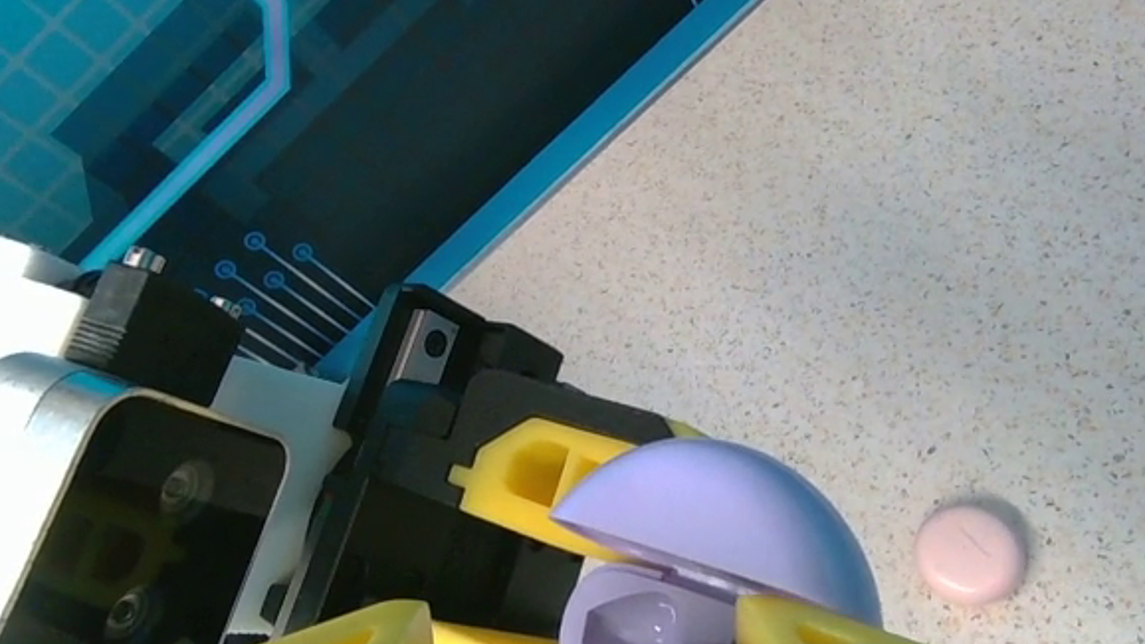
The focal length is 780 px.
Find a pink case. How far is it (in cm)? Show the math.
Location: (971, 551)
Edges: (935, 590), (1003, 521)
Size in pixels = sqrt((1003 - 935)^2 + (590 - 521)^2) = 97 px
Real size: about 4.7 cm
Depth = focal length * real size / size in pixels = 780 * 4.7 / 97 = 37.8 cm
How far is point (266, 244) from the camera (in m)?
0.685
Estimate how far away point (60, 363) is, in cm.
10.7
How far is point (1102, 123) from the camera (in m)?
0.471
